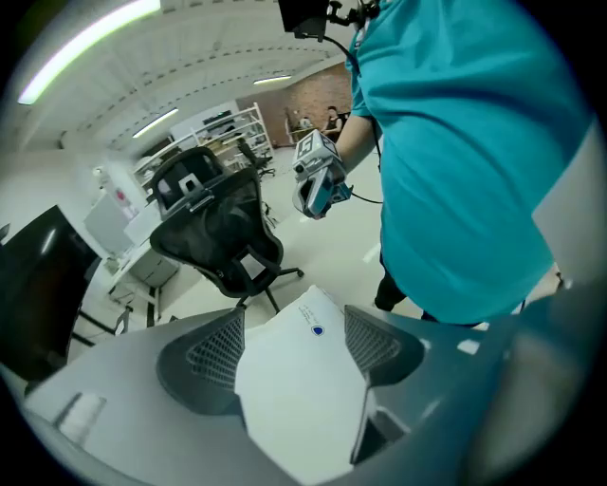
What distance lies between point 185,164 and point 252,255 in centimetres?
52.2

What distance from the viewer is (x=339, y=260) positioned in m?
1.308

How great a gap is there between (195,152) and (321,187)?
55.6cm

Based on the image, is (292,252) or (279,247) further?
(292,252)

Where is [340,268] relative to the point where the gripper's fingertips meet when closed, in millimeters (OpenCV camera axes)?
(350, 188, 1143)

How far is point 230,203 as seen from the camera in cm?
57.4

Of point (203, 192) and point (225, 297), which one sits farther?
point (225, 297)

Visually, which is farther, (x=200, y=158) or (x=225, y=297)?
(x=225, y=297)

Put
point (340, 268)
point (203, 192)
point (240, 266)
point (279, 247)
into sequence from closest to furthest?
point (203, 192)
point (240, 266)
point (279, 247)
point (340, 268)

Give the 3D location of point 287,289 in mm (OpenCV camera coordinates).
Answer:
(-121, 428, 1246)

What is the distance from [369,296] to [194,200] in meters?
1.234

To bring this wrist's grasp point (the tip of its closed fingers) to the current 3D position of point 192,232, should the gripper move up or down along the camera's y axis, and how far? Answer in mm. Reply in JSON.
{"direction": "up", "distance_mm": 91}

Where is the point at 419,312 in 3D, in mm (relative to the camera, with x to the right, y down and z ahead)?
(876, 529, 816)

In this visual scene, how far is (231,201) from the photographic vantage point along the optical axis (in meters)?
0.573

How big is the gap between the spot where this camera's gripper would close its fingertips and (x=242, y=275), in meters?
0.739

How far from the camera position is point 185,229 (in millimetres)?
468

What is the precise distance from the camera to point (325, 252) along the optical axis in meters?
1.401

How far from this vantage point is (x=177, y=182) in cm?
40.8

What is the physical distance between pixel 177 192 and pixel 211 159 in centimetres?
19.5

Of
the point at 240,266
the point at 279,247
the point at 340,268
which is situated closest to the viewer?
the point at 240,266

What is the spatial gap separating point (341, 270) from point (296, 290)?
444 millimetres

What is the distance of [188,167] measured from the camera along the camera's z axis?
430 mm

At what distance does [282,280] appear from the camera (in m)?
1.316

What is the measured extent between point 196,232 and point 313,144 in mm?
546

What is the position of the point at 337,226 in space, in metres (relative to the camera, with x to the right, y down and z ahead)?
(0.410, -0.172, 1.599)

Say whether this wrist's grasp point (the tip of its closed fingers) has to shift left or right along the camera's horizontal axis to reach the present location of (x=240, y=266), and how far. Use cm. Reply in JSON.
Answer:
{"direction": "left", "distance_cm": 32.6}

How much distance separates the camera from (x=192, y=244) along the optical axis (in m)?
0.524
